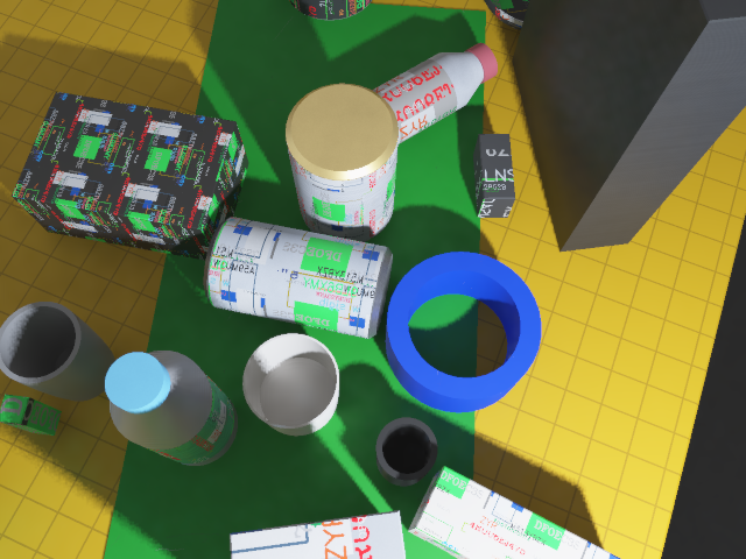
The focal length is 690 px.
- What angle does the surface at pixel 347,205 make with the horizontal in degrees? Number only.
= 90
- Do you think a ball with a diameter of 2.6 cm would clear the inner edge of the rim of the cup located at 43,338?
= Yes
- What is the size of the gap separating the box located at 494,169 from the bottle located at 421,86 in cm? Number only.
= 3.4
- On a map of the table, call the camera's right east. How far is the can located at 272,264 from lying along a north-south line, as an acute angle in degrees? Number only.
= 79
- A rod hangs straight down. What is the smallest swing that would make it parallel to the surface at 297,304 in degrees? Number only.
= 36
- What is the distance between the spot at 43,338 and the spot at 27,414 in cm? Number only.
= 5.7
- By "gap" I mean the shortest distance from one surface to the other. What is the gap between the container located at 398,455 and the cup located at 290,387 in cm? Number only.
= 3.6
